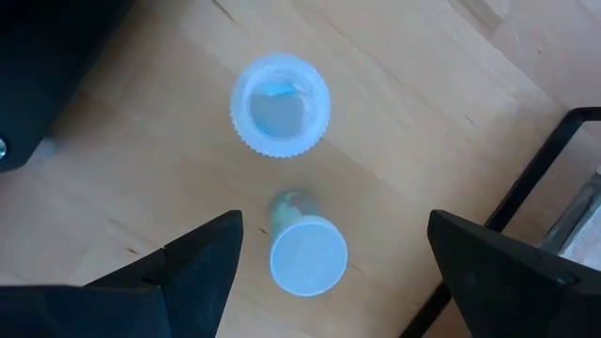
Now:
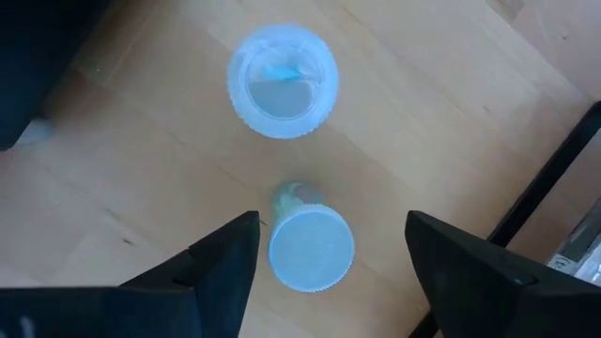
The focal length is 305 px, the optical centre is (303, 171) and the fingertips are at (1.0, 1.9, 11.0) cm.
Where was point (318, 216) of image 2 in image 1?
[315, 227]
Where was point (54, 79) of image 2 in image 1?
[64, 101]
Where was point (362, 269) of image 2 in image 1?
[356, 274]
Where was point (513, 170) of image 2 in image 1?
[494, 176]
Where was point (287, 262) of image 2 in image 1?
[287, 269]
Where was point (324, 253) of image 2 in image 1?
[320, 260]
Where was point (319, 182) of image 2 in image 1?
[314, 192]
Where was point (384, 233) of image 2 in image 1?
[377, 238]
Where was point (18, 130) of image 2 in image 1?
[29, 150]
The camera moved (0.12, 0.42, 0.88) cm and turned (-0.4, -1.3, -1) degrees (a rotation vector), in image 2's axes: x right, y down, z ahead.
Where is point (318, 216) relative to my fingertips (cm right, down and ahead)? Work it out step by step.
In image 1: (315, 227)
Lens distortion: small
Without the rotation = (315, 227) rotated by (0.4, 1.3, 1) degrees = (321, 225)
Parallax in y = 225 - 216 = 9 px, too small to triangulate
Estimated depth ≈ 9.1 cm
Right of the camera = (x - centre x) * depth / focal length = (318 - 303) * 9.1 / 305 = 0.4 cm
Down from the camera = (y - centre y) * depth / focal length = (216 - 171) * 9.1 / 305 = 1.3 cm
Offset = (right, down, depth) - fingertips = (0.4, 1.3, 9.1) - (1.0, 1.9, 11.0) = (-0.6, -0.6, -1.9) cm
Between the fingers? maybe
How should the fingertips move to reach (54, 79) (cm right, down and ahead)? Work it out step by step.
In image 1: (64, 101)
Lens distortion: small
Without the rotation = (64, 101) rotated by (0.4, 1.3, 1) degrees = (76, 96)
Parallax in x = 76 - 54 = 22 px
Pixels from centre = 76 - 303 = -227 px
Depth = (focal length * move right - pixels from centre * move ahead) / parallax = (305 * 0.12 - (-227) * 0.88) / 22 = (36.6 - (-199.76)) / 22 = 236.36 / 22 = 10.7 cm
Right of the camera = (x - centre x) * depth / focal length = (54 - 303) * 10.7 / 305 = -8.7 cm
Down from the camera = (y - centre y) * depth / focal length = (79 - 171) * 10.7 / 305 = -3.2 cm
Offset = (right, down, depth) - fingertips = (-8.7, -3.2, 10.7) - (1.0, 1.9, 11.0) = (-9.7, -5.1, -0.3) cm
Between the fingers? no
